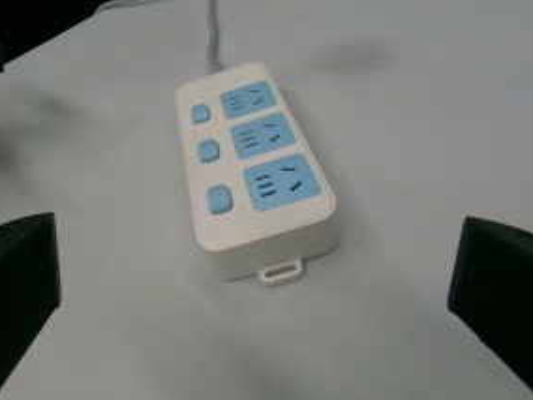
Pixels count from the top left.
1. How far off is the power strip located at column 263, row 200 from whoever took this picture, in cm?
~20.8 cm
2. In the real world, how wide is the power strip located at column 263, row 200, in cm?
~7.0 cm
